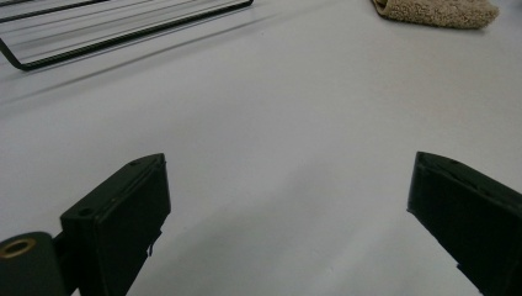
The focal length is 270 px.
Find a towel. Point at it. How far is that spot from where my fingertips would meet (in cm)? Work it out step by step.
Where the fingertips would meet: at (284, 165), depth ≈ 11.4 cm
Towel: at (437, 11), depth ≈ 27.5 cm
Ahead = object depth - fingertip depth = 27.5 - 11.4 = 16.1 cm
Right of the fingertips ≈ 17.4 cm
Down from the fingertips ≈ -14.9 cm
Straight-line distance = √(ahead² + right² + down²) = √(16.1² + 17.4² + (-14.9)²) = 28.0 cm
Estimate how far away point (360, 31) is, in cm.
26.1
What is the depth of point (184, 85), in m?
0.19
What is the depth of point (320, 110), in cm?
18.9
